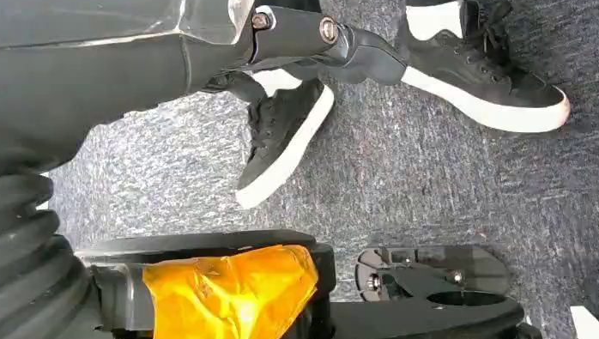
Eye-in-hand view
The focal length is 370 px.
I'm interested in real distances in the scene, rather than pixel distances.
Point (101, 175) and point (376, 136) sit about 77.3 cm from each other.
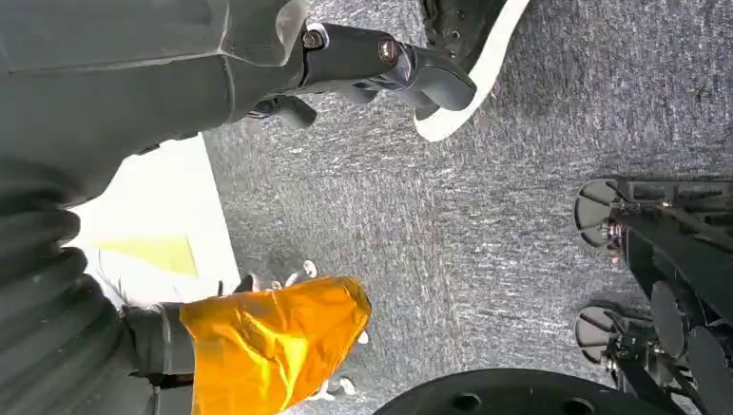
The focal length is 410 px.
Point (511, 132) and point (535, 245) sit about 18.2 cm from each other.
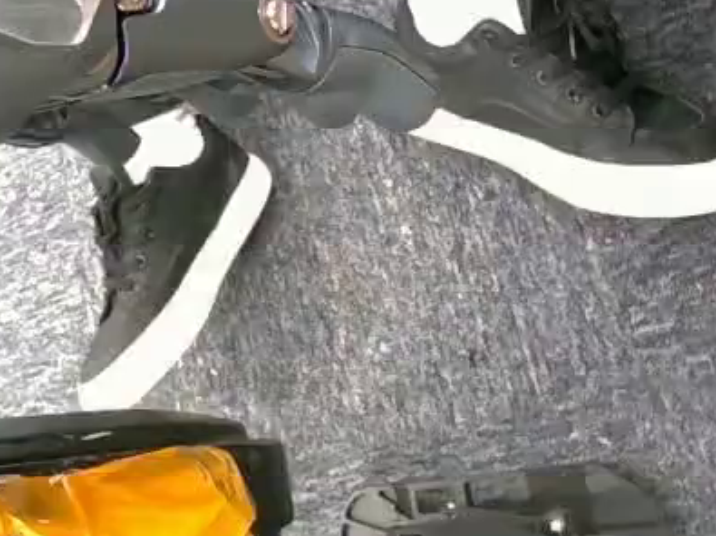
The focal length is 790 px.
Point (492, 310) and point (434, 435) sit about 12.0 cm from each other.
